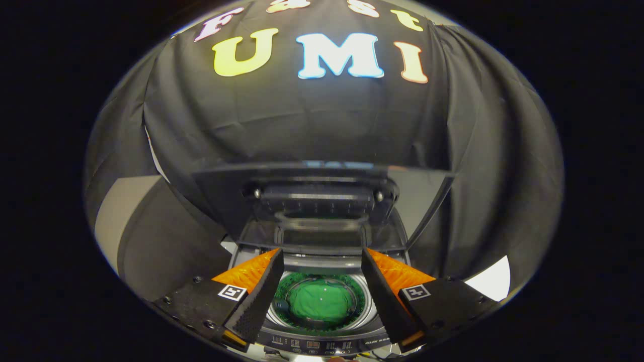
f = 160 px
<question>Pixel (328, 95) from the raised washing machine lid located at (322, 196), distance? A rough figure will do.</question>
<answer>Roughly 60 centimeters in a straight line.</answer>
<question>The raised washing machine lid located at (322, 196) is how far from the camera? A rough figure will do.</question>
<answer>18 centimeters.</answer>
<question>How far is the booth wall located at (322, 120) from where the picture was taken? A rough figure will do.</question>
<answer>The booth wall located at (322, 120) sits about 65 centimeters away.</answer>
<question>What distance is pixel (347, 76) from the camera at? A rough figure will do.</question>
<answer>Maybe 52 centimeters.</answer>
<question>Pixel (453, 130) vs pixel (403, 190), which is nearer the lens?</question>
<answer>Pixel (403, 190) is in front.</answer>
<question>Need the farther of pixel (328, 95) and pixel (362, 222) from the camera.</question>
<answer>I'd go with pixel (328, 95).</answer>
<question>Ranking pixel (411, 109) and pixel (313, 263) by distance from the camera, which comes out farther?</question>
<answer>It would be pixel (411, 109).</answer>
